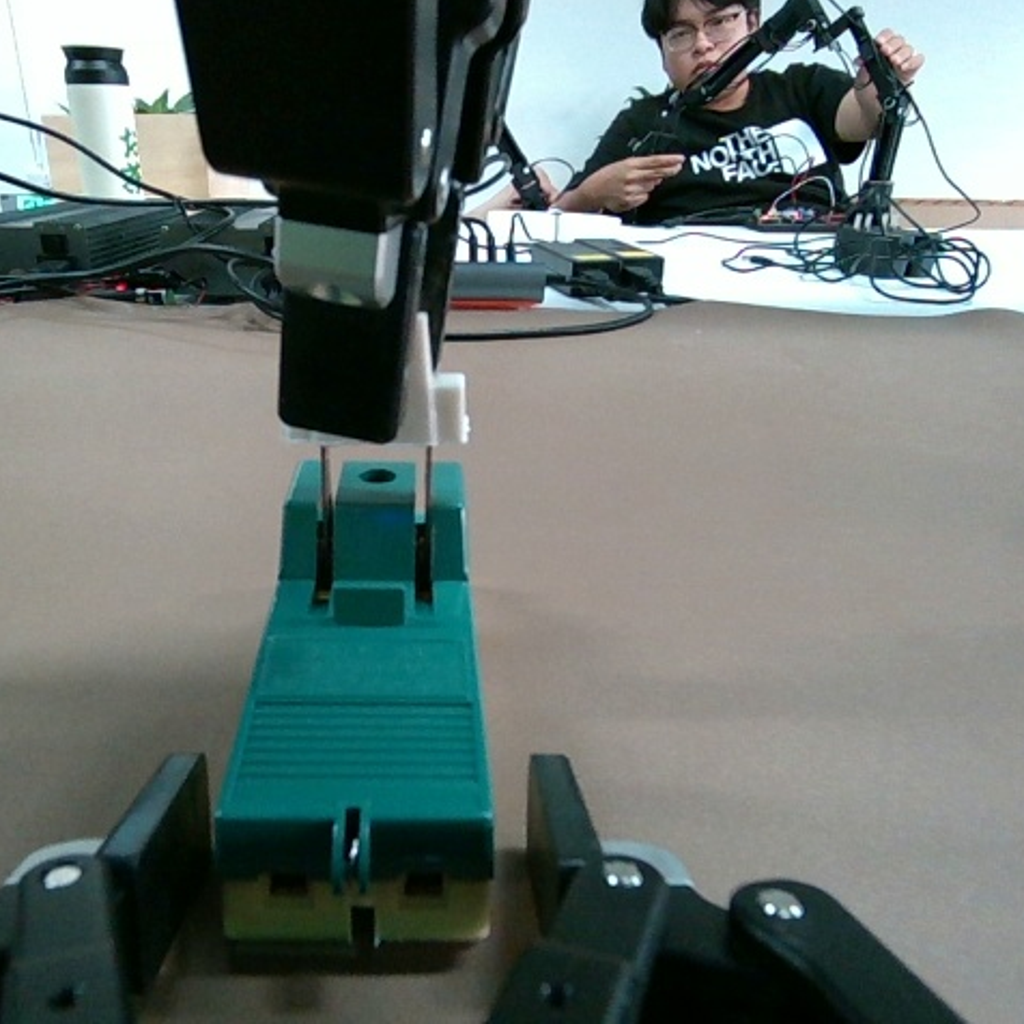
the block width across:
4.2 centimetres.
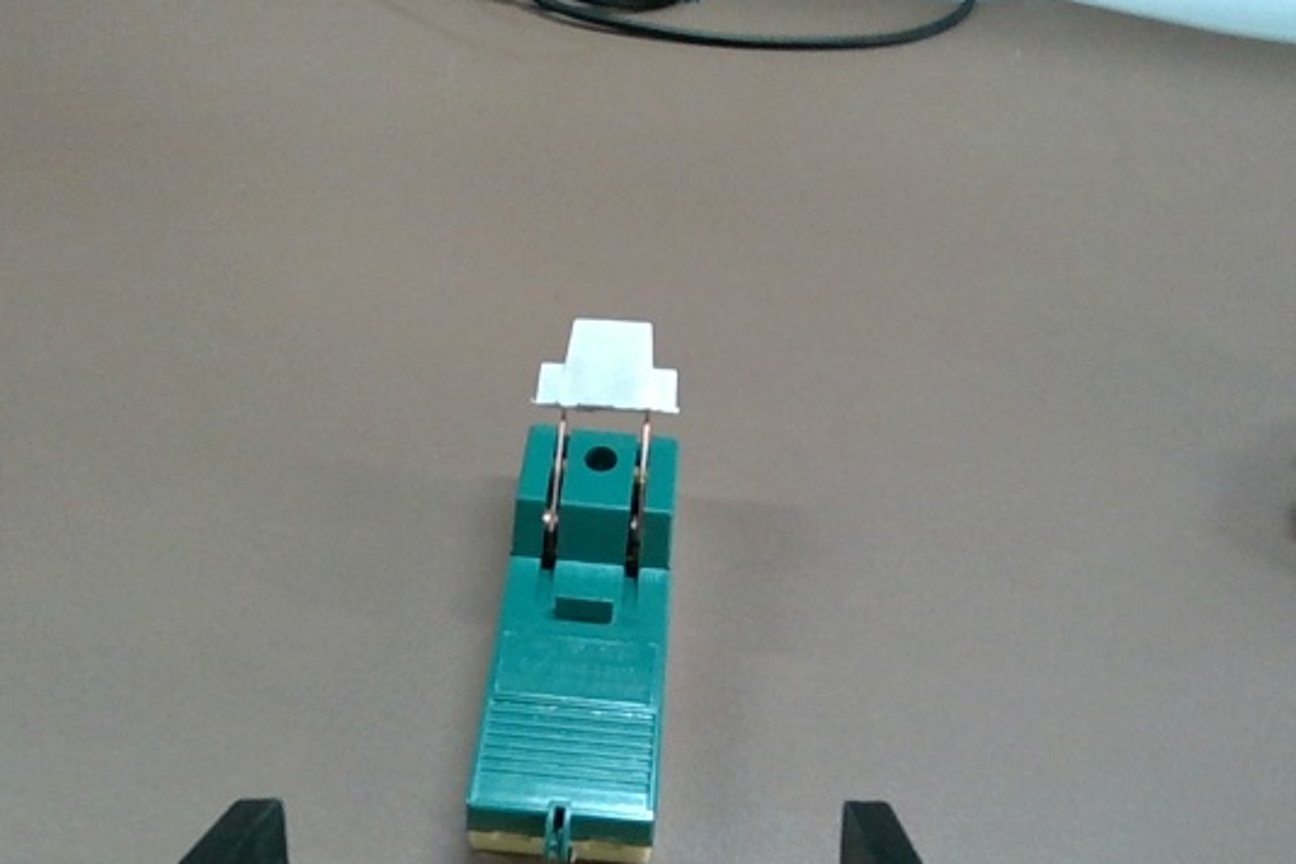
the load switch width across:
4.1 centimetres.
